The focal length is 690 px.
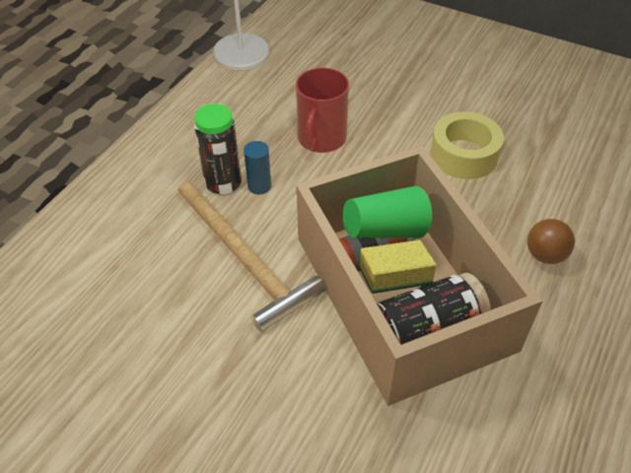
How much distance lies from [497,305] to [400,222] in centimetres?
17.0

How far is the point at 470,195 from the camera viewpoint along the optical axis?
110.9 centimetres

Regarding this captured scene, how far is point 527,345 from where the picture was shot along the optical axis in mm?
930

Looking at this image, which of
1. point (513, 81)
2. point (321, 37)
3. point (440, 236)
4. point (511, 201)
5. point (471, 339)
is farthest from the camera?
point (321, 37)

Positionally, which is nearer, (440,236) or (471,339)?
(471,339)

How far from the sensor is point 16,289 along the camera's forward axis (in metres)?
0.99

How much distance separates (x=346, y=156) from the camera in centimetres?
116.9

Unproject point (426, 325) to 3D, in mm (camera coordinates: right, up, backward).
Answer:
(139, -112, -864)

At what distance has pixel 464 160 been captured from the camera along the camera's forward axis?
110.1cm

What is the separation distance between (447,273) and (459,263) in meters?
0.03

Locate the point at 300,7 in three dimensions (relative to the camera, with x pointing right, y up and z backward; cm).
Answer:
(-3.2, 48.7, -146.2)

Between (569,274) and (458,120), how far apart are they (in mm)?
319

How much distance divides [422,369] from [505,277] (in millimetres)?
161

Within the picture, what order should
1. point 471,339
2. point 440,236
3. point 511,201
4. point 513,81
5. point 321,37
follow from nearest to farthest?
point 471,339 → point 440,236 → point 511,201 → point 513,81 → point 321,37

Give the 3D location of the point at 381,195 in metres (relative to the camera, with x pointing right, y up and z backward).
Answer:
(0.089, 0.056, -0.938)

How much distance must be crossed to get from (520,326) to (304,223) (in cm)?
32.7

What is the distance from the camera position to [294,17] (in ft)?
4.72

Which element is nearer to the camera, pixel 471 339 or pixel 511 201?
pixel 471 339

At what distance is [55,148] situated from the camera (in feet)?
8.11

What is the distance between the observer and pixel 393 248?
90.8 centimetres

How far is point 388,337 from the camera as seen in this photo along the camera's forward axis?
2.625ft

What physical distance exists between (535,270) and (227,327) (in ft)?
1.50
